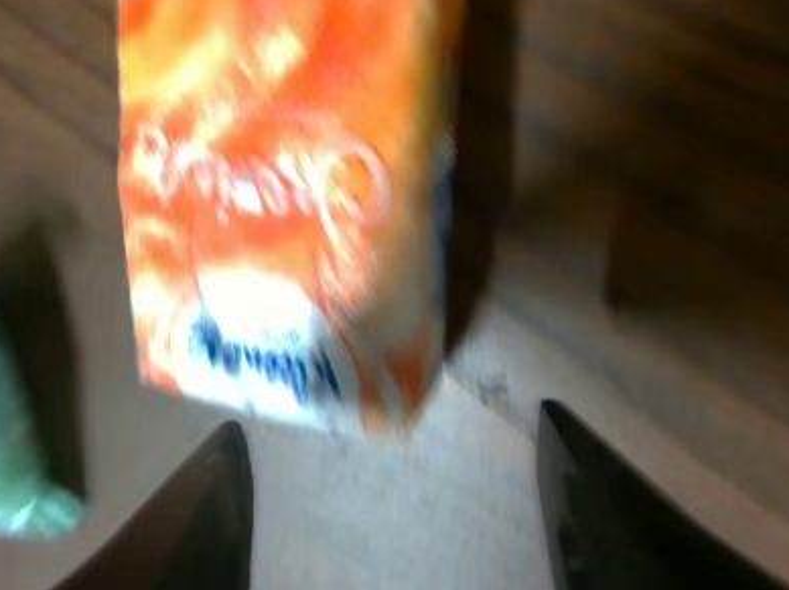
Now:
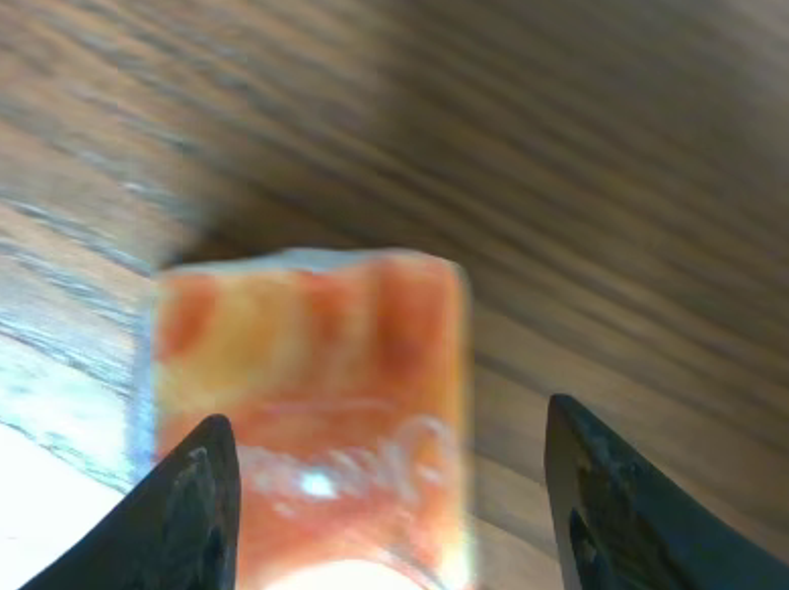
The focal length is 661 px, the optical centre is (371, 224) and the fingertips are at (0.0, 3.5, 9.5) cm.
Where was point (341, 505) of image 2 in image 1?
[267, 224]
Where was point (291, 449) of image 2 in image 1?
[225, 155]
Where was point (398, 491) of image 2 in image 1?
[317, 218]
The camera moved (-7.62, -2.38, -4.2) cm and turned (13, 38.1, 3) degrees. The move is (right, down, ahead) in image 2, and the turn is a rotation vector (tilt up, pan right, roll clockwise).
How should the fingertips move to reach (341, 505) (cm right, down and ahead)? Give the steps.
In image 1: (267, 224)
Lens distortion: small
Without the rotation = (267, 224) rotated by (-13, -38.1, -3) degrees = (-353, 444)
Disparity in x = -353 - 341 = -694 px
Pixels from centre = -353 - 371 = -724 px
Depth = (focal length * move right - pixels from centre * move ahead) / disparity = (661 * (-7.62) - (-724) * (-4.2)) / (-694) = (-5036.82 - 3040.8) / (-694) = -8077.62 / (-694) = 11.6 cm
Right of the camera = (x - centre x) * depth / focal length = (341 - 371) * 11.6 / 661 = -0.5 cm
Down from the camera = (y - centre y) * depth / focal length = (505 - 224) * 11.6 / 661 = 4.9 cm
Offset = (right, down, depth) - fingertips = (-0.5, 4.9, 11.6) - (0.0, 3.5, 9.5) = (-0.5, 1.4, 2.1) cm
Is that point where the fingertips would close? no
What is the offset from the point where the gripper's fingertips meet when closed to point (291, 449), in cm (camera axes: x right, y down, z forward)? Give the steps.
In image 1: (225, 155)
Lens distortion: small
Without the rotation = (225, 155) rotated by (-13, -38.1, -3) degrees = (-438, 345)
Disparity in x = -438 - 291 = -729 px
Pixels from centre = -438 - 371 = -809 px
Depth = (focal length * move right - pixels from centre * move ahead) / disparity = (661 * (-7.62) - (-809) * (-4.2)) / (-729) = (-5036.82 - 3397.8) / (-729) = -8434.62 / (-729) = 11.6 cm
Right of the camera = (x - centre x) * depth / focal length = (291 - 371) * 11.6 / 661 = -1.4 cm
Down from the camera = (y - centre y) * depth / focal length = (449 - 224) * 11.6 / 661 = 3.9 cm
Offset = (right, down, depth) - fingertips = (-1.4, 3.9, 11.6) - (0.0, 3.5, 9.5) = (-1.4, 0.4, 2.1) cm
Is that point where the fingertips would close? no
